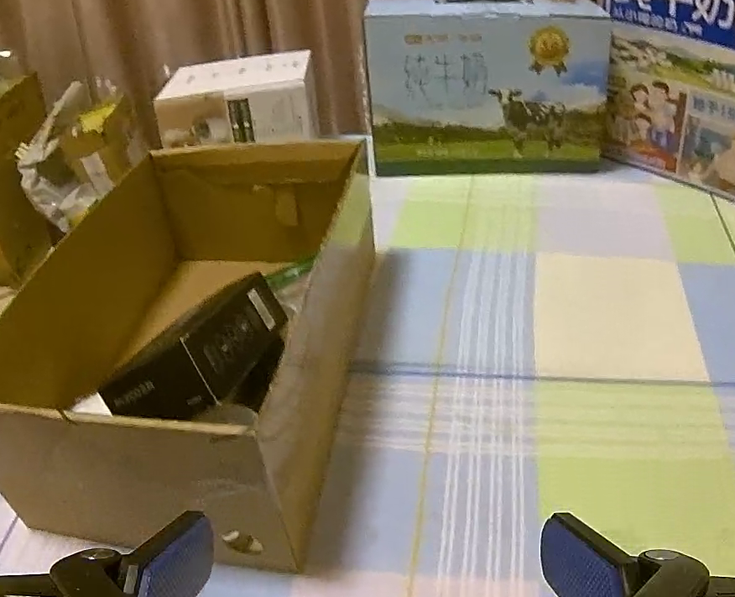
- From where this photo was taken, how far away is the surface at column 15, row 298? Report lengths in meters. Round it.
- 0.38 m, roughly.
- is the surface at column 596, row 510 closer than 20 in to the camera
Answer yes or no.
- yes
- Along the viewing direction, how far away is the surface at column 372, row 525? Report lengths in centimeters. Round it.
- The surface at column 372, row 525 sits about 37 cm away.
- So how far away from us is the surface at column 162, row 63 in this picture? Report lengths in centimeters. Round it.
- That's 164 cm.
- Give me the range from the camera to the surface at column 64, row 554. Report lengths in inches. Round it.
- It's about 14 in away.
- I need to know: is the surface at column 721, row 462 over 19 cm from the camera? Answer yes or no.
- yes
